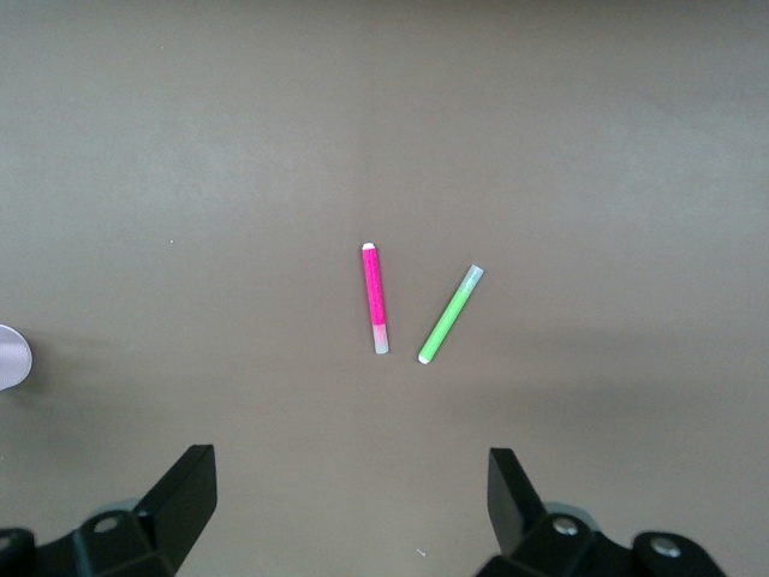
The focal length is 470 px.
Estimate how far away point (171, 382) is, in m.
0.581
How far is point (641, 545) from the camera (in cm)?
9.8
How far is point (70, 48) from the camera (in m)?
0.532
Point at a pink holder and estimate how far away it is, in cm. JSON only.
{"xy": [11, 357], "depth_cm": 55.6}
